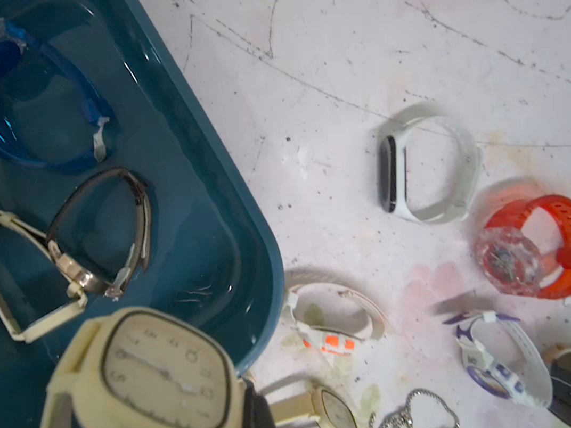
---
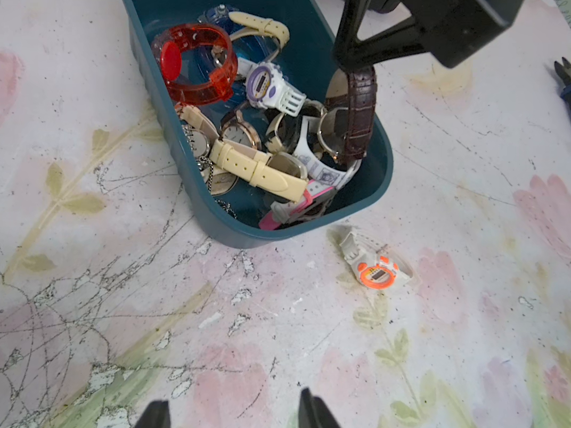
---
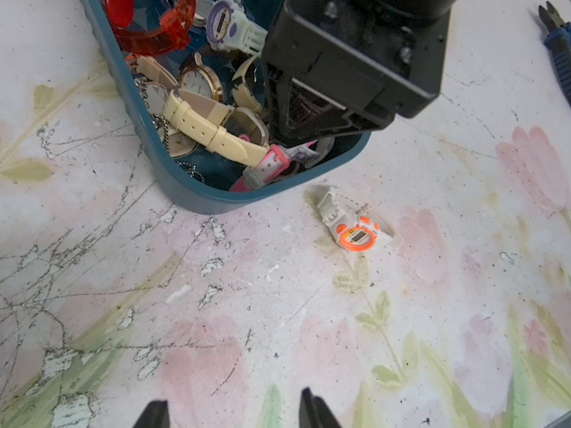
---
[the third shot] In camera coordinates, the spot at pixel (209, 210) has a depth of 9 in.
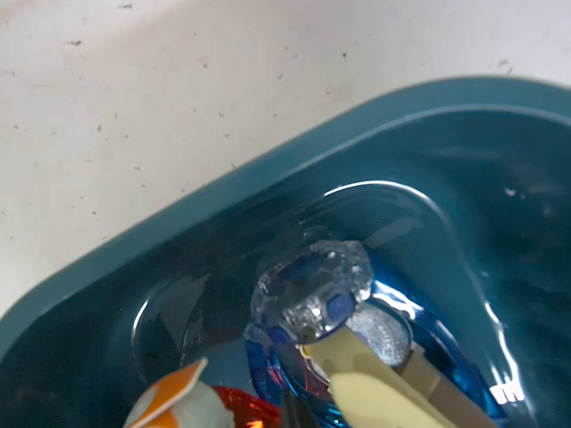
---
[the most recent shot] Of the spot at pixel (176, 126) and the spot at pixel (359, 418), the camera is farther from the spot at pixel (176, 126).
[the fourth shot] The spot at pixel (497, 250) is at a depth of 5 in.
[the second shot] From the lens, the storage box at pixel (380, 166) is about 12 in away.
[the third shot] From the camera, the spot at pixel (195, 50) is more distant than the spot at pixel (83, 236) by 2 in.
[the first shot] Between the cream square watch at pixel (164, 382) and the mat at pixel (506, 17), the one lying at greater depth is the mat.
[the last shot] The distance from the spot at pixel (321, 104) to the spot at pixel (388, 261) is 2 in.
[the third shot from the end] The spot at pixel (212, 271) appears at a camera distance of 11 in.
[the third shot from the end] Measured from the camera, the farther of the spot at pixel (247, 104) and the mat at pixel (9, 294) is the spot at pixel (247, 104).
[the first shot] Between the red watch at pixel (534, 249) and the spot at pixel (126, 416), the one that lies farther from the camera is the red watch at pixel (534, 249).
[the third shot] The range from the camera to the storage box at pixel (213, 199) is 8 in.
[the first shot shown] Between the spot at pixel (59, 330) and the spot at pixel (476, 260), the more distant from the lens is the spot at pixel (476, 260).
